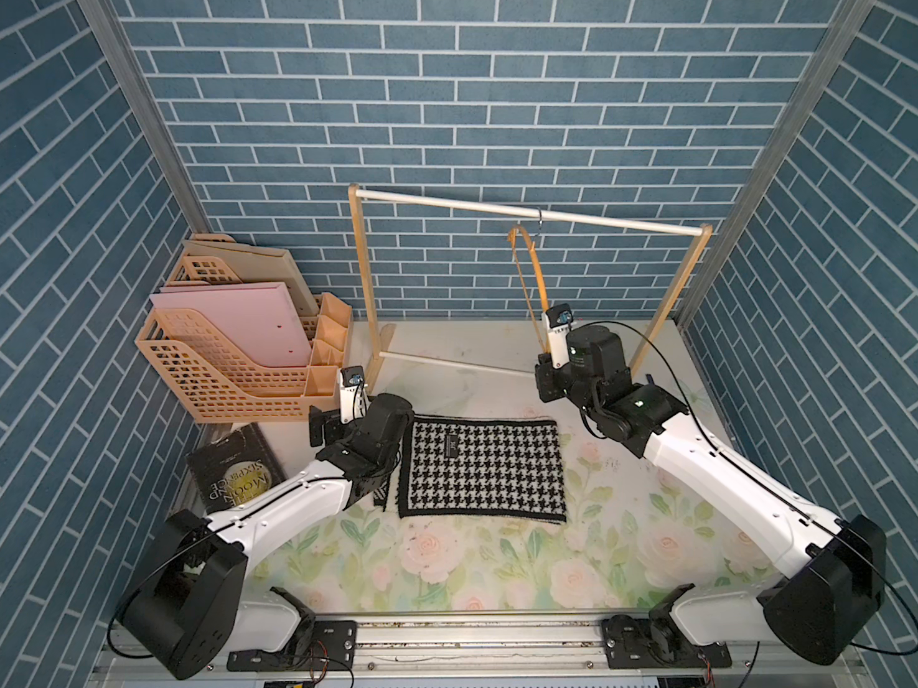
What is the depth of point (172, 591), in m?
0.442
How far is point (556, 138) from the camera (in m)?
0.896
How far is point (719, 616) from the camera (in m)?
0.571
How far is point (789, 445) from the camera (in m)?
0.891
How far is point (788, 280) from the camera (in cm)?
89.5
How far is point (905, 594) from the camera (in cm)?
66.3
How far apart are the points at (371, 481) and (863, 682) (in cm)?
85.4
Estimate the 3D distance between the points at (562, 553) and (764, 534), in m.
0.456
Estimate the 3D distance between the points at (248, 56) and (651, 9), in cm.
67.3
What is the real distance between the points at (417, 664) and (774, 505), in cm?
58.8
